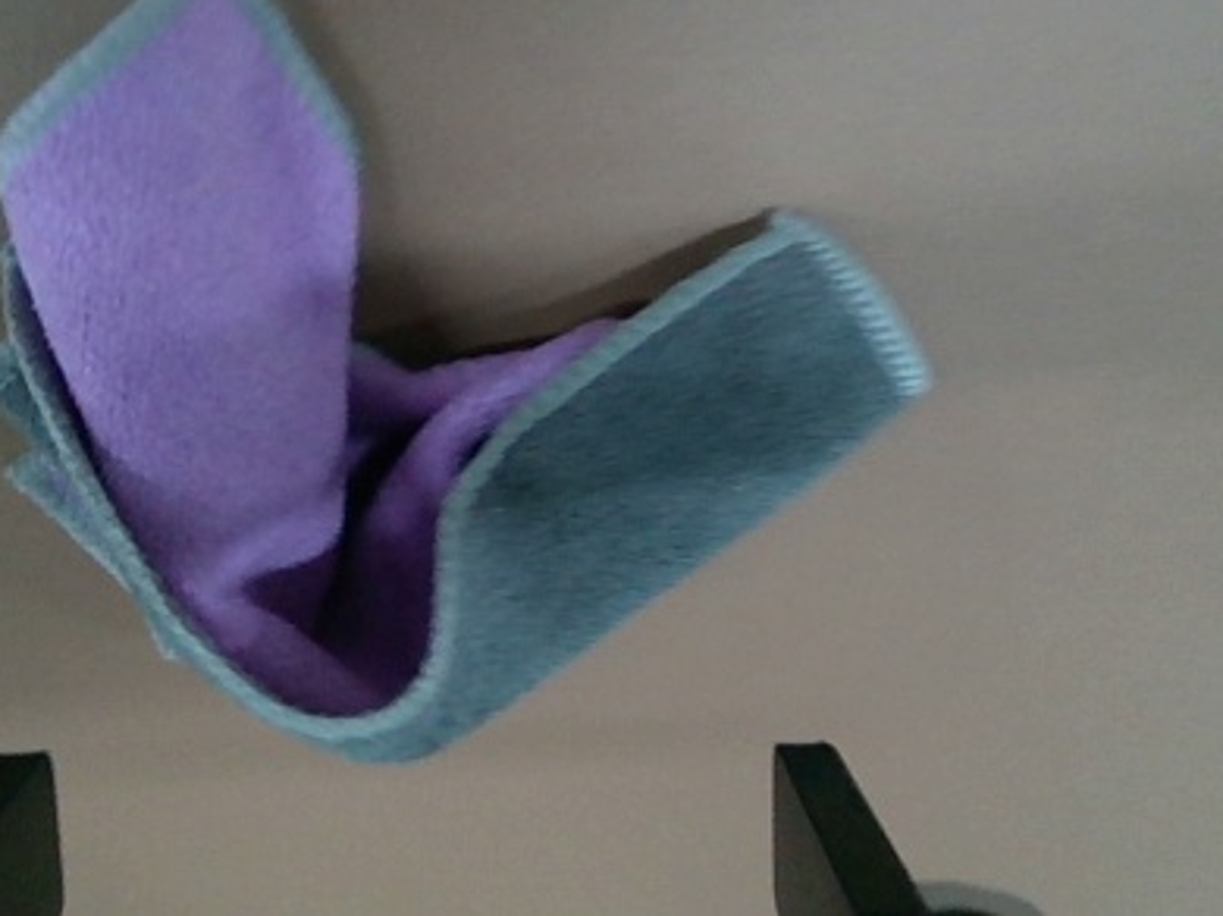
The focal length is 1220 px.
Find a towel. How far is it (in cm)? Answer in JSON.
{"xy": [374, 544], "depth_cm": 24.7}
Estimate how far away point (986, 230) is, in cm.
23.6
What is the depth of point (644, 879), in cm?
32.7
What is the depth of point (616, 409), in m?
0.235
